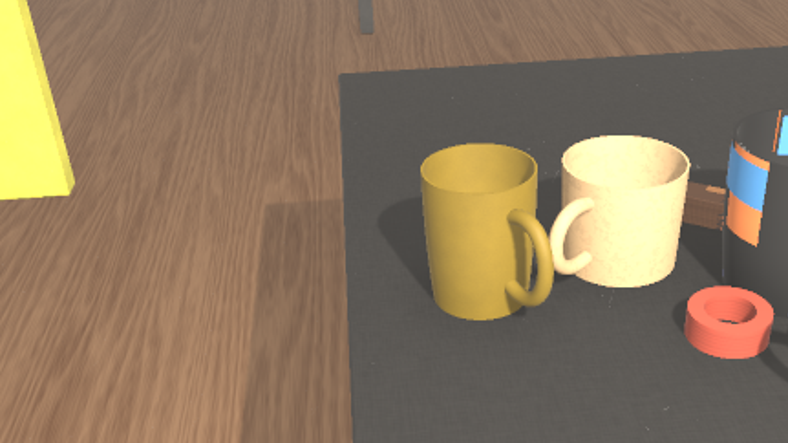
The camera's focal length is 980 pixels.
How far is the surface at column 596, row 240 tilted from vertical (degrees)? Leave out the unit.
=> 2
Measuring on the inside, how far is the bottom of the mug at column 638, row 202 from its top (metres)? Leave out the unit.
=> 0.069
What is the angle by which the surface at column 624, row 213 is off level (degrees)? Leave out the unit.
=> 88
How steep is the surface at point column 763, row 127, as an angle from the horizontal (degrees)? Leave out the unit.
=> 90
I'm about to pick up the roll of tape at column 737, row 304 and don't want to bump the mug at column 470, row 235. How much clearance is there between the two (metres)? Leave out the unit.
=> 0.088
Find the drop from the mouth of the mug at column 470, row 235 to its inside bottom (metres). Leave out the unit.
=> 0.087
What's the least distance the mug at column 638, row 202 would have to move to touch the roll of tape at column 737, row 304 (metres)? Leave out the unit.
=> 0.045
